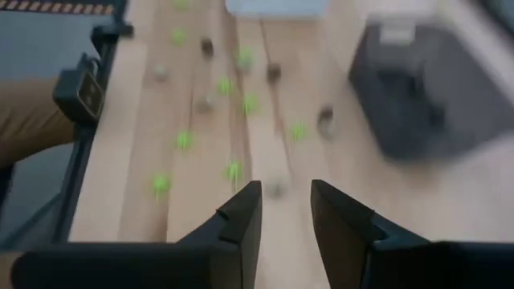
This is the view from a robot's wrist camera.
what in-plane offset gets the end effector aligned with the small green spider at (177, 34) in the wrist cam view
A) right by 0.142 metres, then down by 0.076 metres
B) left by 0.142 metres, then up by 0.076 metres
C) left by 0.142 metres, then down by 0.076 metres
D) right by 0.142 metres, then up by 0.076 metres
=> B
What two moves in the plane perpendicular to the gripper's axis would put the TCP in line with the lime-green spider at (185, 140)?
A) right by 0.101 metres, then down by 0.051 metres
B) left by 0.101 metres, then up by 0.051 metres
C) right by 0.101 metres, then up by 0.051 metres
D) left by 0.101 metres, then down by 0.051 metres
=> D
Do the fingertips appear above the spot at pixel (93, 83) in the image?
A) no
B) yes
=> A
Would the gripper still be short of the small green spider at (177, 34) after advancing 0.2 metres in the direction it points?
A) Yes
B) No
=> A
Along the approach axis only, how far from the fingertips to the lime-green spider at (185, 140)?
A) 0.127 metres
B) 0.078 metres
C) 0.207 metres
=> C
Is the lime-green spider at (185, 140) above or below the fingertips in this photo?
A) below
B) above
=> B
